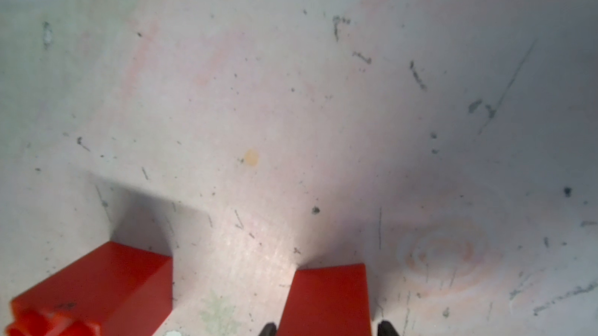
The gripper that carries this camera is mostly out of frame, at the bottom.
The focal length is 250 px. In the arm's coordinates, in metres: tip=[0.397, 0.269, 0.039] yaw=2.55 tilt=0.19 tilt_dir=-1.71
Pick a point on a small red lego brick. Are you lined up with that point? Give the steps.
Small red lego brick: pixel (90, 314)
Where the gripper would land: (323, 332)
Gap right in the image ≈ -0.079 m
Gap up in the image ≈ 0.011 m
Image right, in the arm's axes = (cos(yaw), sin(yaw)) = (cos(2.55), sin(2.55)) = (-0.830, 0.558)
Image up, in the arm's axes = (-sin(yaw), cos(yaw)) = (-0.558, -0.830)
Move = gap right * image right + gap up * image up = -0.079 * (-0.830, 0.558) + 0.011 * (-0.558, -0.830) = (0.059, -0.053) m
Target = tip + move = (0.397, 0.269) + (0.059, -0.053) = (0.456, 0.216) m
Distance to move = sqrt(0.059^2 + (-0.053)^2) = 0.079 m
Lined up (within 0.02 m)? 0.079 >= 0.02, so no
